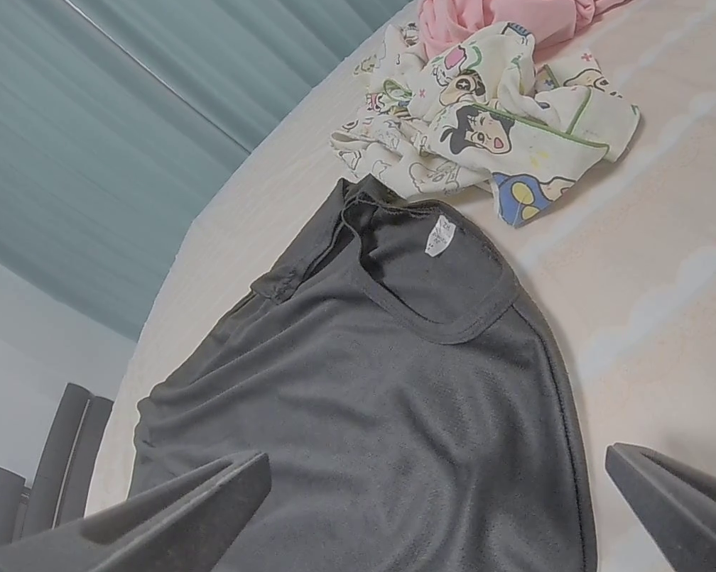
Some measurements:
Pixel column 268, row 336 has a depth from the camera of 372 mm.
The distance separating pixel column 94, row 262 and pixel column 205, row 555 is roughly 2476 mm.
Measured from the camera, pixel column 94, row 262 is 1995 mm away.
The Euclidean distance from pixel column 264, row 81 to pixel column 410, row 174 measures 1533 mm.
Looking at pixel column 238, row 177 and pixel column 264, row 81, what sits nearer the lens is pixel column 238, row 177.
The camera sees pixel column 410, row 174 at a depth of 254 mm.
